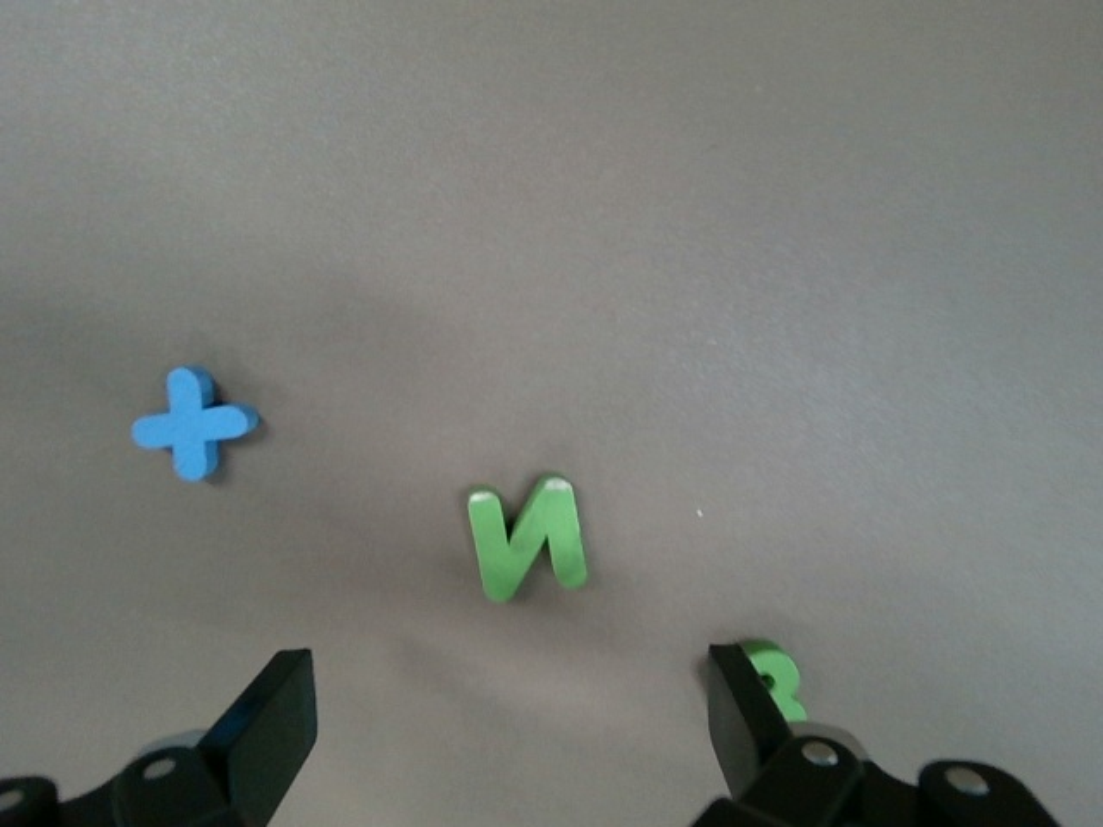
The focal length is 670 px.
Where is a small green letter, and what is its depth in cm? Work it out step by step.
Position in the image: (548, 516)
Edges: (476, 547), (579, 528)
Size in pixels = sqrt((579 - 476)**2 + (547 - 528)**2) = 105 px
Real size ~ 3.0 cm
Depth = focal length * real size / size in pixels = 670 * 3.0 / 105 = 19.1 cm
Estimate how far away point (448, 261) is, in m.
0.186
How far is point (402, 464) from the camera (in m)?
0.191
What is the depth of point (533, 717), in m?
0.202
